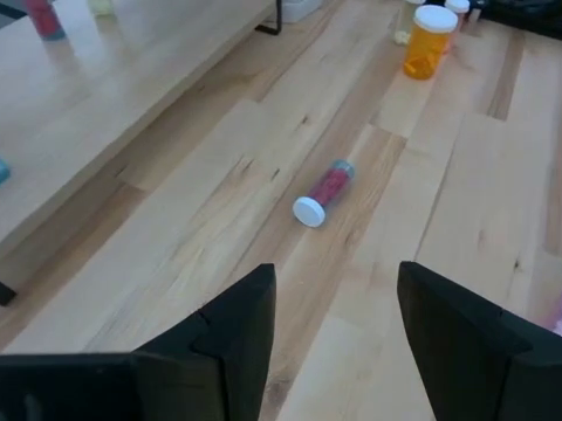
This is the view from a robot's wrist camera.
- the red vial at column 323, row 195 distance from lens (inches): 12.1
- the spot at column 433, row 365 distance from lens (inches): 3.2
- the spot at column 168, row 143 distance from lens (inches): 14.3
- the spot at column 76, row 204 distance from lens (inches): 12.6
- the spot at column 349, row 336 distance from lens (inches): 10.2
